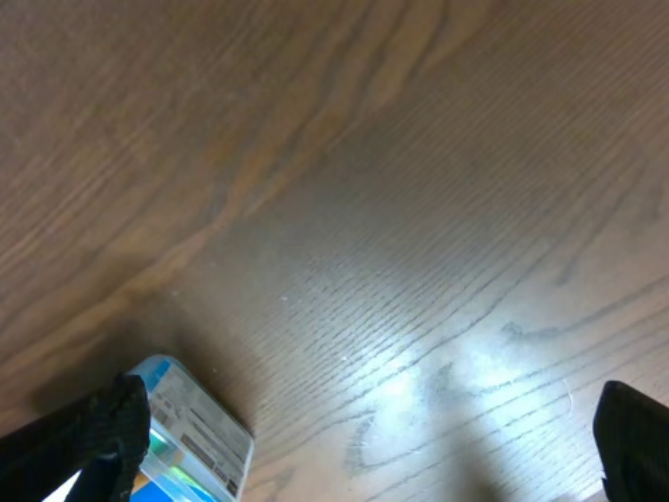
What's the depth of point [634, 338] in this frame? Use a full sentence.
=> The camera sees point [634, 338] at a depth of 0.323 m.
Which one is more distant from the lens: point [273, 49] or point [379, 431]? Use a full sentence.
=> Of the two, point [273, 49] and point [379, 431], the farther is point [379, 431].
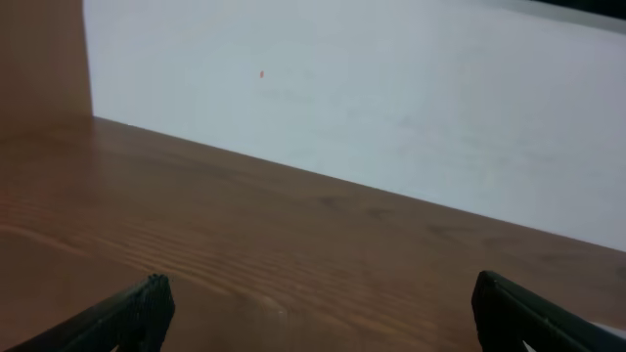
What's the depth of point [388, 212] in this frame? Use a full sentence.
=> The camera sees point [388, 212] at a depth of 0.558 m.
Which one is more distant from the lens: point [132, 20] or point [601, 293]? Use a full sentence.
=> Of the two, point [132, 20] and point [601, 293], the farther is point [132, 20].
